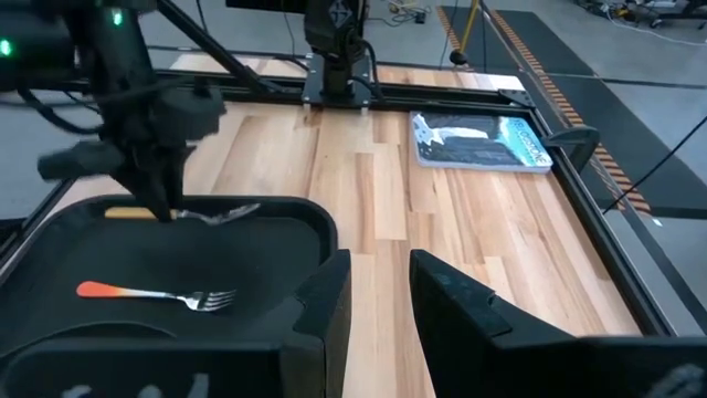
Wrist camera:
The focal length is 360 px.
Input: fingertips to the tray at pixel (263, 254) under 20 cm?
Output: No
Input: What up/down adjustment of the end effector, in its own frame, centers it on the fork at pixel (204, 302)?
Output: The gripper's vertical error to the fork at pixel (204, 302), expressed in its own frame, is 17.8 cm down.
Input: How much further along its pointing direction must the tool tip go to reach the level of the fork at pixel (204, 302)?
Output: The along-axis distance from the fingertips to the fork at pixel (204, 302) works out to 22.2 cm.
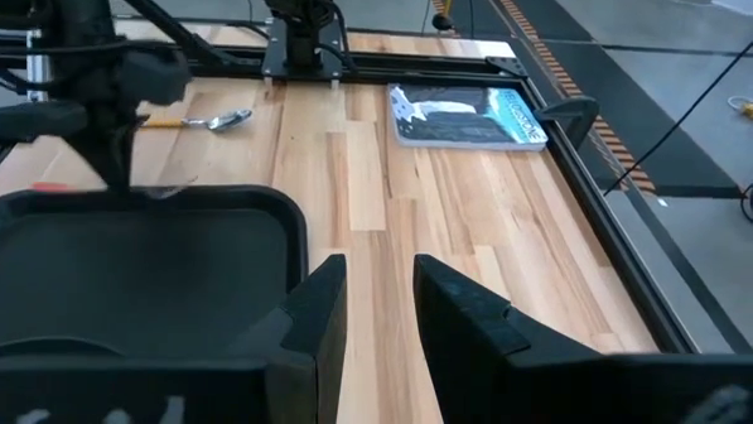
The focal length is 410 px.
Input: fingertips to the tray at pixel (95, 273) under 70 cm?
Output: Yes
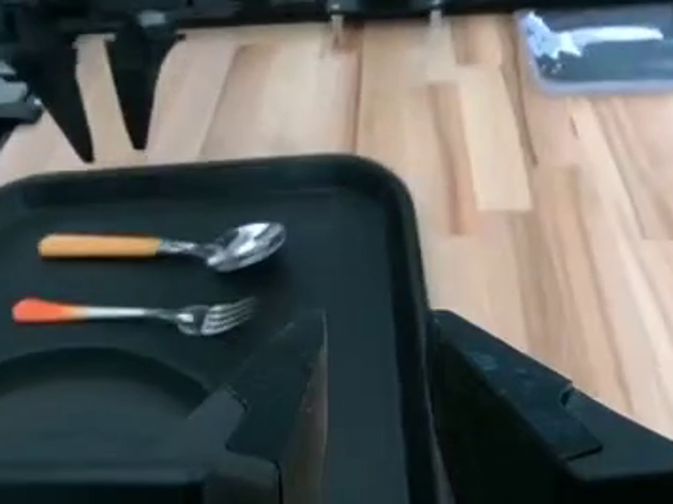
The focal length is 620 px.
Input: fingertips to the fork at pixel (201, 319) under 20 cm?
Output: No
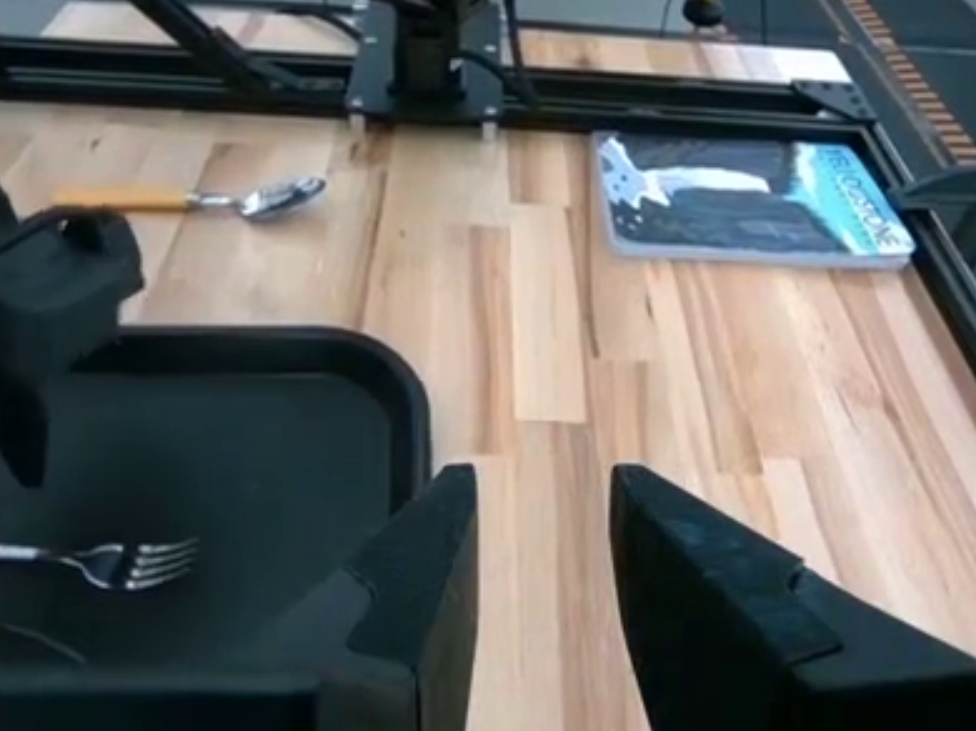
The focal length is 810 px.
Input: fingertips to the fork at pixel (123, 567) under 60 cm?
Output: Yes
